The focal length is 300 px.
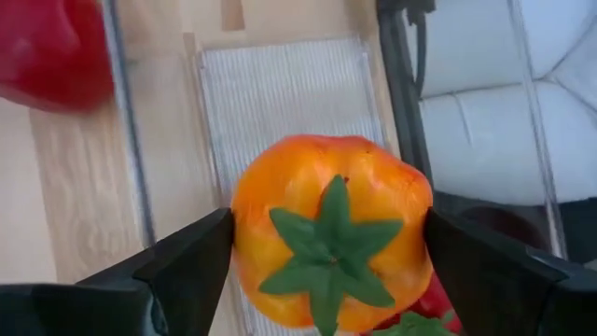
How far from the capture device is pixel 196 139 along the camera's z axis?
19.2 centimetres

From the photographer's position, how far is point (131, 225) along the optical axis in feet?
0.598

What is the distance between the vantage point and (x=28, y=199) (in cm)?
17.1

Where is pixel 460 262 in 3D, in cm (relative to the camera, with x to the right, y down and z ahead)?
(4.5, 2.6, 8.5)

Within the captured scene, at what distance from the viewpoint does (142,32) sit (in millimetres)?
187

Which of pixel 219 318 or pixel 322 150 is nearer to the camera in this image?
pixel 322 150

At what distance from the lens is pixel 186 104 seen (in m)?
0.191

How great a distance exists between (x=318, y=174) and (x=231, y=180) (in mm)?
112

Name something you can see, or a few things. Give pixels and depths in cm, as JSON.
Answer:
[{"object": "orange tomato", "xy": [331, 233], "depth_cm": 9.4}]

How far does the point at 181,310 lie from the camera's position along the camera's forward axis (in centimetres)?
6.9

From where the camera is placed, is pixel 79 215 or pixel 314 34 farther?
pixel 314 34

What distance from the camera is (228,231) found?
98 millimetres

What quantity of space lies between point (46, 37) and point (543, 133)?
600 mm

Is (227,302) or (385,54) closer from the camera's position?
(227,302)

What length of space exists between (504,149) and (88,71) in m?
0.532

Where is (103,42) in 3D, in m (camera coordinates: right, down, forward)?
(-0.099, -0.064, 0.150)

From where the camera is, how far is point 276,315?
0.099 m

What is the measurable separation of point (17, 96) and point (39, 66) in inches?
0.91
